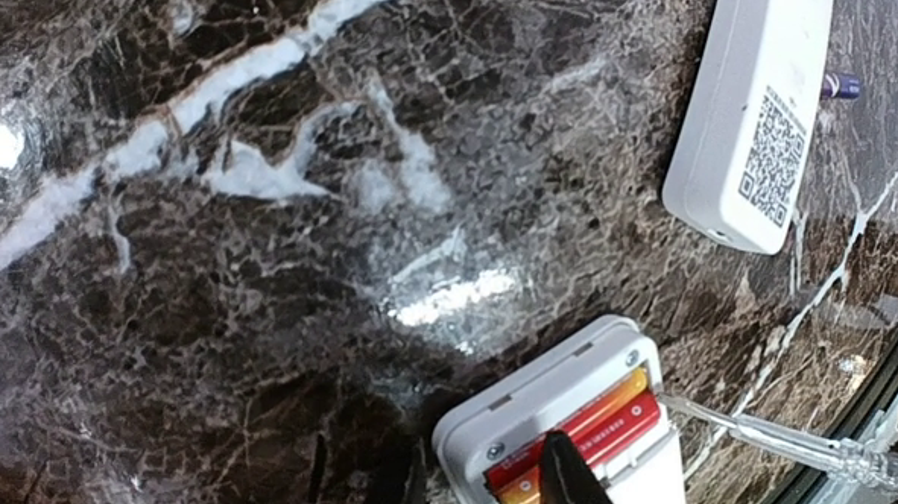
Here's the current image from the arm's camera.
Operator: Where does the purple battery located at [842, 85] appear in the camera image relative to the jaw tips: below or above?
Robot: Above
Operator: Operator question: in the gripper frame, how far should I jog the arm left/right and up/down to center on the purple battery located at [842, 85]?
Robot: Right: 131 mm, then up: 55 mm
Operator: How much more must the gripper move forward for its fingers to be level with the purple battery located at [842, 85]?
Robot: About 94 mm
